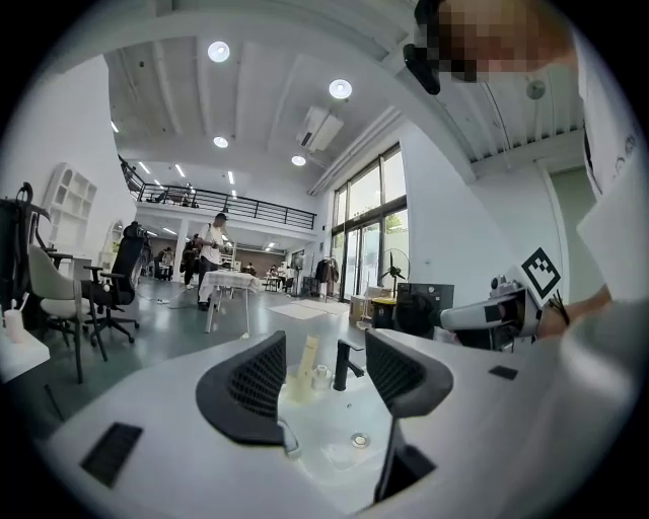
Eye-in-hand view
please estimate depth for the point at (274, 215)
[a] 389 centimeters [b] 595 centimeters [c] 910 centimeters
[b]
Estimate how far the point at (349, 139) lies from the point at (274, 215) in the physical scene.
[a] 181 centimeters [b] 269 centimeters [c] 398 centimeters
[c]
In this picture, how far from the camera is the point at (286, 293)?
[a] 1004 centimeters [b] 600 centimeters
[b]
Looking at this photo, what's the depth of the point at (349, 139)?
[a] 617 centimeters [b] 307 centimeters [c] 435 centimeters
[c]
Is the point at (283, 167) more distant from the camera than 1000 centimeters?
[a] Yes [b] No
[b]
Out of the point at (287, 118) and the point at (291, 149), which one is the farther away?
[a] the point at (291, 149) [b] the point at (287, 118)
[a]
Work out how far the point at (243, 200) is from the camera's viewpoint.
[a] 143 centimeters [b] 564 centimeters [c] 72 centimeters [d] 284 centimeters
[b]
